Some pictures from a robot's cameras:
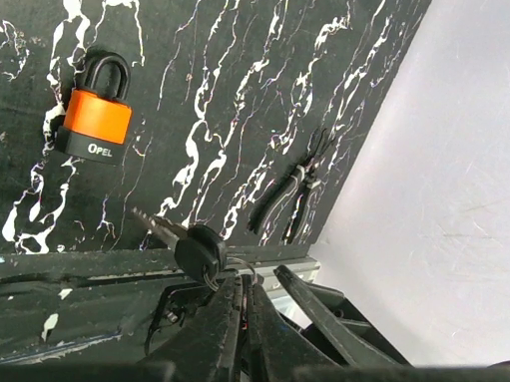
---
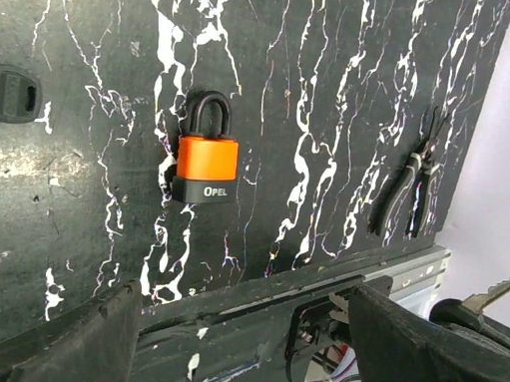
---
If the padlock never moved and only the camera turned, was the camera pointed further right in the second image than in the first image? no
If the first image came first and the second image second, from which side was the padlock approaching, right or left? left
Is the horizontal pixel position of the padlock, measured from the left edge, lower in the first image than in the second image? yes
